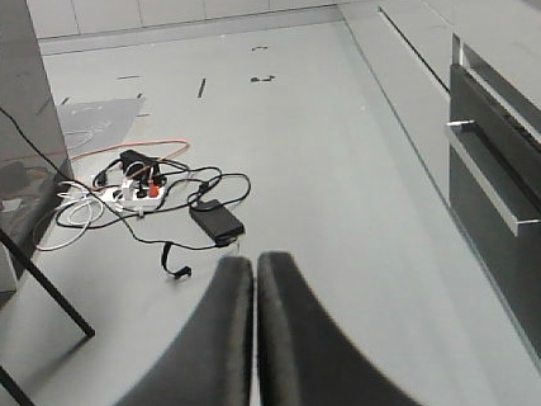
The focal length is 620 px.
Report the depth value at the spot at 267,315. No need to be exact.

approximately 10 cm

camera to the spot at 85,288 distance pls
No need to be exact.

approximately 173 cm

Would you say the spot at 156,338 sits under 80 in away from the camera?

yes

